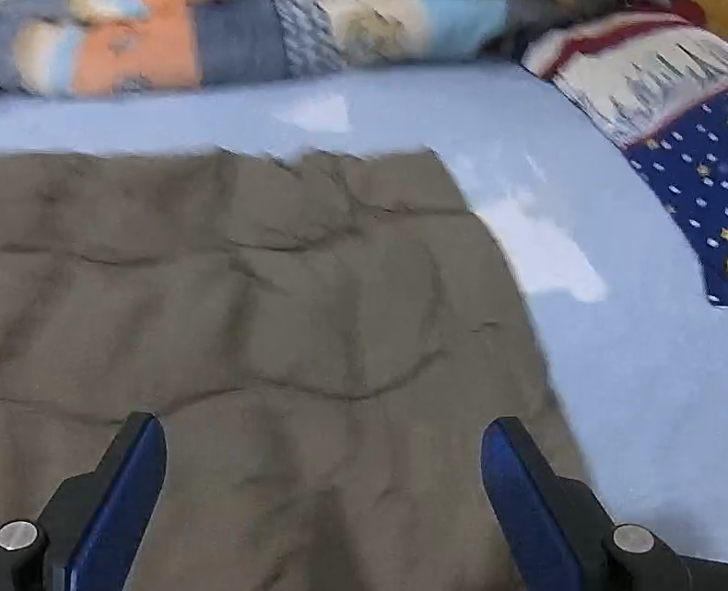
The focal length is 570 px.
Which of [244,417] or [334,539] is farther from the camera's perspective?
[244,417]

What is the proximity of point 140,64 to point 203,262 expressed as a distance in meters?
0.505

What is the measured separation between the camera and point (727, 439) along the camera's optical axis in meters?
0.298

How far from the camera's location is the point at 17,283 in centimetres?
22.4

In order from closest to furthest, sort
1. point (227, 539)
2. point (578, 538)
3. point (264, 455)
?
point (578, 538) < point (227, 539) < point (264, 455)

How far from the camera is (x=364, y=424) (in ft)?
0.687

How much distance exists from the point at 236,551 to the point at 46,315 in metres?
0.129

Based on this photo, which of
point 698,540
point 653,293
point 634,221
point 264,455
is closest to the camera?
point 264,455

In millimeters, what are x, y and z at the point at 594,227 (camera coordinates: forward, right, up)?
(466, 203, 57)

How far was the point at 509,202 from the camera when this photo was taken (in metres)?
0.484

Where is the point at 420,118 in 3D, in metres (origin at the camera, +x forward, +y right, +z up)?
(0.624, 0.067, 0.202)

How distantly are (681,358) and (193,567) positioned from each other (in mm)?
337

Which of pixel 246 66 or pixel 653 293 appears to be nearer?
pixel 653 293

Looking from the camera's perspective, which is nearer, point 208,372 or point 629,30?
point 208,372

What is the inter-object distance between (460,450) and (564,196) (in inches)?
14.46

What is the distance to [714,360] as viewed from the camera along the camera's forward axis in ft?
1.153

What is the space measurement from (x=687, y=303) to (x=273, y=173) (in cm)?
33.0

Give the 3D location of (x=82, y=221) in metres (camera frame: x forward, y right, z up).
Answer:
(0.265, -0.145, 0.038)

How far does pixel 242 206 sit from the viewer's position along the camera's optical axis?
0.975ft

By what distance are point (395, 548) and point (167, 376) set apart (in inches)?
4.14

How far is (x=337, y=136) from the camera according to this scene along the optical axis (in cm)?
59.2

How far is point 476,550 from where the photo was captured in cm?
17.4

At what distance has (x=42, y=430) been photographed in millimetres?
178
